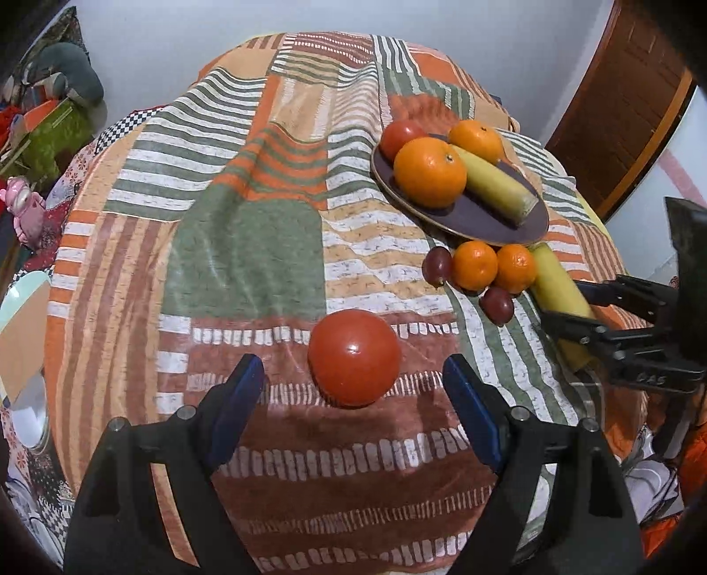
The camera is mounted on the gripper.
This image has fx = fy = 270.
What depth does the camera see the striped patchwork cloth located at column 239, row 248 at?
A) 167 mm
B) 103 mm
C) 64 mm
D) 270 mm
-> A
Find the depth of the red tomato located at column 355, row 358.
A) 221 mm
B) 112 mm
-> B
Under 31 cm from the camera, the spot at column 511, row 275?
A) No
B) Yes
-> B
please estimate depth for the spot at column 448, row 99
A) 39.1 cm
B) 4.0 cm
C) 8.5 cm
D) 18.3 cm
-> A
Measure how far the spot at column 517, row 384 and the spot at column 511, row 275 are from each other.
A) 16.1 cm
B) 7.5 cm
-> B
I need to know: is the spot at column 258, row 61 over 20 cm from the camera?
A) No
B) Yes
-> B
